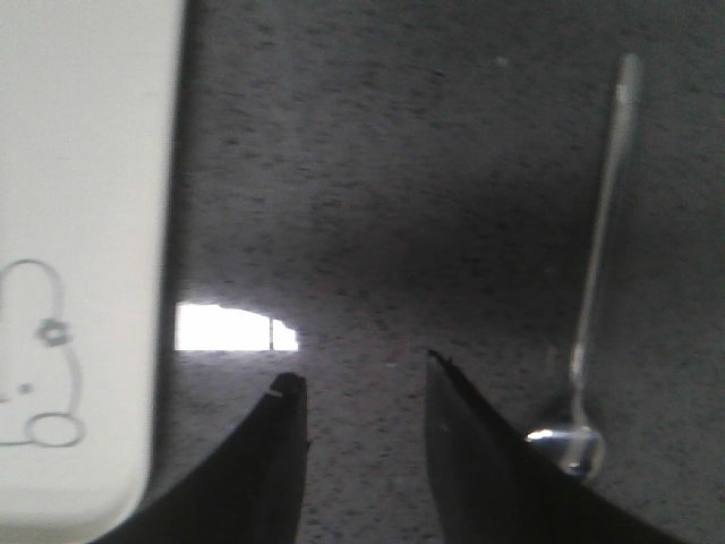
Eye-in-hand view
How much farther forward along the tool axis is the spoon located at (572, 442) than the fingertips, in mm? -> Approx. 91 millimeters.
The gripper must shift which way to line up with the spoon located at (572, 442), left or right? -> Right, no doubt.
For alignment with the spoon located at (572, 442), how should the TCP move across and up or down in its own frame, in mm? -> The gripper should go 83 millimeters to the right and 80 millimeters down.
